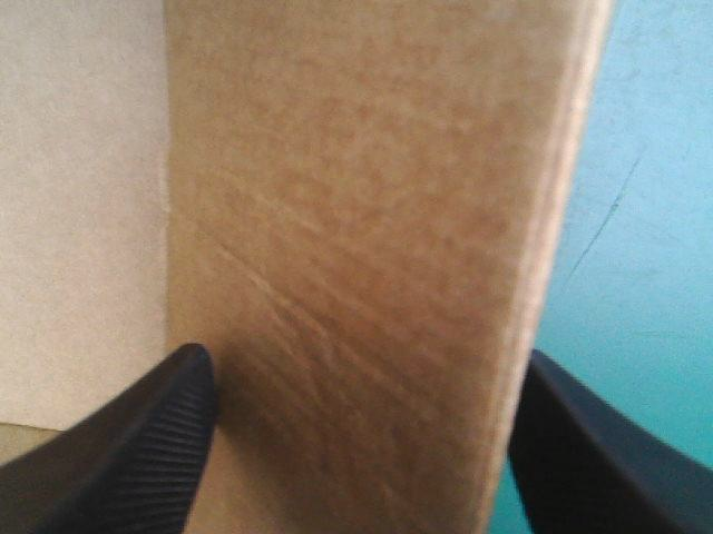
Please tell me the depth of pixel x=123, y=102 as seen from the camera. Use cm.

16.0 cm

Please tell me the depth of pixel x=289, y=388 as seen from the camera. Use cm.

10.7 cm

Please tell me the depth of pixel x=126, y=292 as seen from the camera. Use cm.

17.8 cm

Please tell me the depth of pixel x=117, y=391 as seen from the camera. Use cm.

19.0 cm

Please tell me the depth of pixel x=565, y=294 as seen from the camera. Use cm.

17.5 cm

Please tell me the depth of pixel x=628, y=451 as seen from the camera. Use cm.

8.0 cm

